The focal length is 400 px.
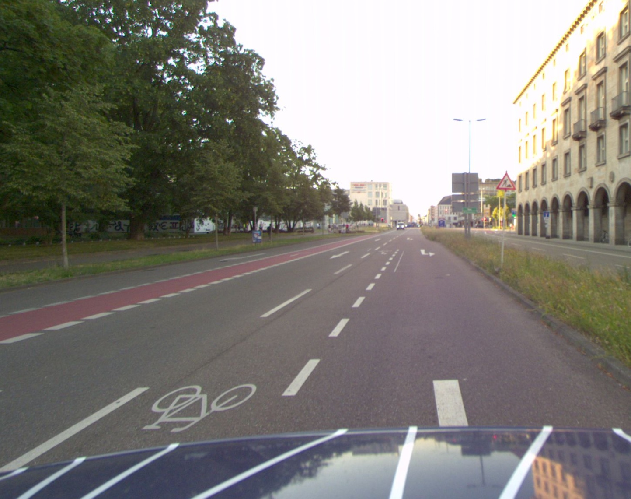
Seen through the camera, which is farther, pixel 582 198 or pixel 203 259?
pixel 582 198

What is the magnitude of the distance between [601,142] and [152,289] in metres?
32.1

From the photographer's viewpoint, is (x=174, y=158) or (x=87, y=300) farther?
(x=174, y=158)

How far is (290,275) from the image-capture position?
14443 mm

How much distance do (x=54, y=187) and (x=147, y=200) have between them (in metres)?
12.0

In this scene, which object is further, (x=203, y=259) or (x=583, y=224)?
(x=583, y=224)

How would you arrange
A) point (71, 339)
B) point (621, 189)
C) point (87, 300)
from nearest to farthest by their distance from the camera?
point (71, 339) < point (87, 300) < point (621, 189)

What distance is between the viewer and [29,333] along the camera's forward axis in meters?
8.15

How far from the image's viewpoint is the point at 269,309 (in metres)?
8.76

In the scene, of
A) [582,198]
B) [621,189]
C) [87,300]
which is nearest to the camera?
[87,300]

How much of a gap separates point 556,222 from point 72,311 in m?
42.4

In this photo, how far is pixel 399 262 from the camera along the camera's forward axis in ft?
54.7

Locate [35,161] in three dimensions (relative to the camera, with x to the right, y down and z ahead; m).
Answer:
(-8.85, -2.99, 15.76)

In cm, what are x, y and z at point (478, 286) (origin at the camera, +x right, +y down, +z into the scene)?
(419, 97, 956)

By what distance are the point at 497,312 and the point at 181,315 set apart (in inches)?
241

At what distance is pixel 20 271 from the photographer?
1820cm

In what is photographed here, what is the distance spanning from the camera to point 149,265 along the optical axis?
62.6 ft

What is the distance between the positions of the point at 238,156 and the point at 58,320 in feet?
73.9

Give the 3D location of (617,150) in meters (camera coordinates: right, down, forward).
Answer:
(21.88, -7.14, 24.33)

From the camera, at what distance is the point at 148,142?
25.0 m

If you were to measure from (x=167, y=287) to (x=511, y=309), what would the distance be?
9.76 metres

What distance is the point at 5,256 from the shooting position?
70.0 feet

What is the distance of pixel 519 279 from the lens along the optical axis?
880 cm
